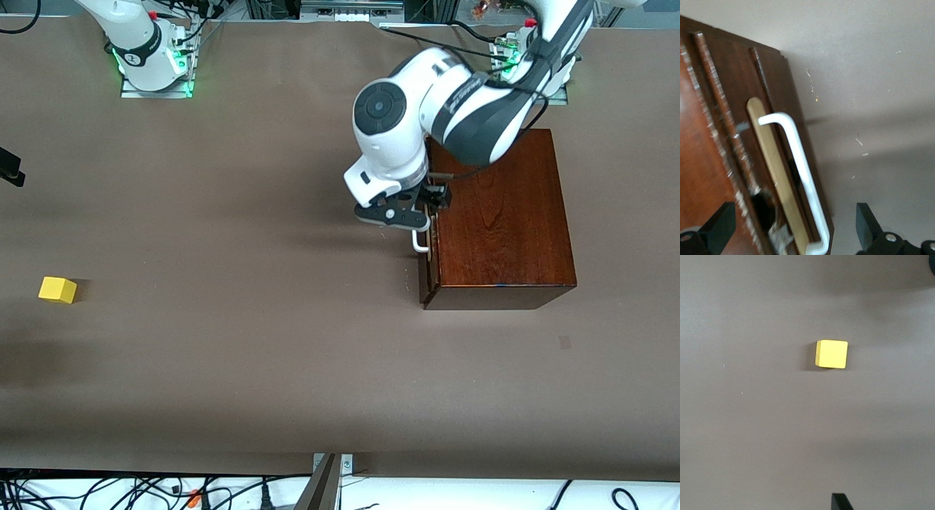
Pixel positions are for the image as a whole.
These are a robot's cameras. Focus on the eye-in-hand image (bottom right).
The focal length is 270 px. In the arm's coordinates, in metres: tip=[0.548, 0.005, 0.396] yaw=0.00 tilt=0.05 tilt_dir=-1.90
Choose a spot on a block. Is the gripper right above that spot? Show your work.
Block: pixel (831, 354)
Going straight down, the gripper lands at: (768, 400)
Error right in the image: about 0.119 m
Error up in the image: about 0.092 m
Image right, in the arm's axes = (cos(yaw), sin(yaw)) = (cos(0.00), sin(0.00)) = (1.000, 0.000)
Image up, in the arm's axes = (-sin(yaw), cos(yaw)) = (0.000, 1.000)
Move = error right * image right + error up * image up = 0.119 * (1.000, 0.000) + 0.092 * (0.000, 1.000) = (0.119, 0.092) m
Target = tip + move = (0.548, 0.005) + (0.119, 0.092) = (0.667, 0.097) m
Length of the move = sqrt(0.119^2 + 0.092^2) = 0.150 m
Lined up (within 0.02 m)? 0.150 >= 0.02, so no
